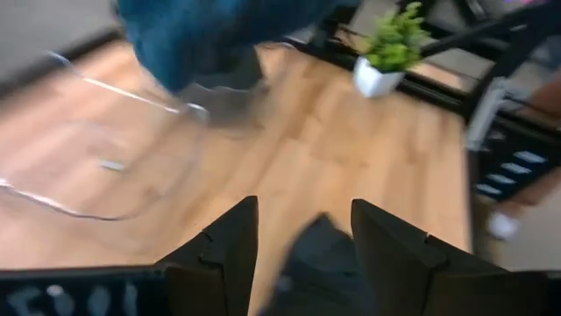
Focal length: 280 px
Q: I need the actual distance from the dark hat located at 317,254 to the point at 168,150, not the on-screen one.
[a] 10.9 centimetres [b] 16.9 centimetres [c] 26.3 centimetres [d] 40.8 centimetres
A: [c]
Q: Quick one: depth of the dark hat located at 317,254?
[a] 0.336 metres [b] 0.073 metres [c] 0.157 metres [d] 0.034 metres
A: [a]
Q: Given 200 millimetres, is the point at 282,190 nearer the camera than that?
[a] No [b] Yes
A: [a]
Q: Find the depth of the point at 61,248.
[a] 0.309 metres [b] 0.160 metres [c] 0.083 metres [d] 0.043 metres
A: [a]
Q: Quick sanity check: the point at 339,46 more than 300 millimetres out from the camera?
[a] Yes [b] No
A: [a]
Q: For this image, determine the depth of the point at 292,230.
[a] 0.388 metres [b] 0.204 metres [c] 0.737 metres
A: [a]
